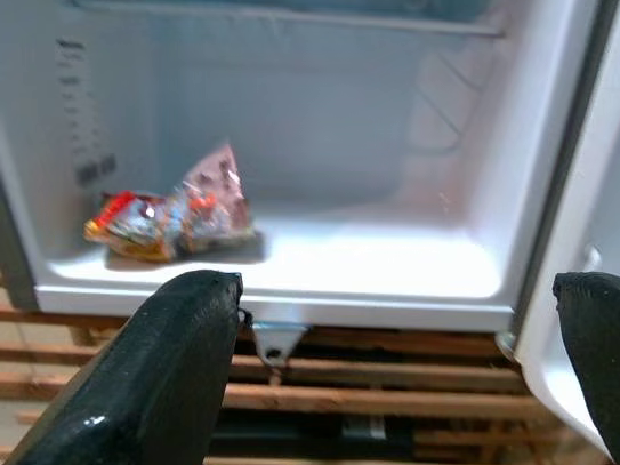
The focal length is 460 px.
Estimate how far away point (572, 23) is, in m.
0.253
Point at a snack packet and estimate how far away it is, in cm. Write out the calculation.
Location: (201, 216)
Endpoints: (112, 249), (241, 190)
Apparent span = sqrt((241 - 112)^2 + (249 - 190)^2) = 142 px
True span: about 10.4 cm
Depth = focal length * true span / apparent span = 460 * 10.4 / 142 = 33.7 cm
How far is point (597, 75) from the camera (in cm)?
23.4
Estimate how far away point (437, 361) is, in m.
0.366
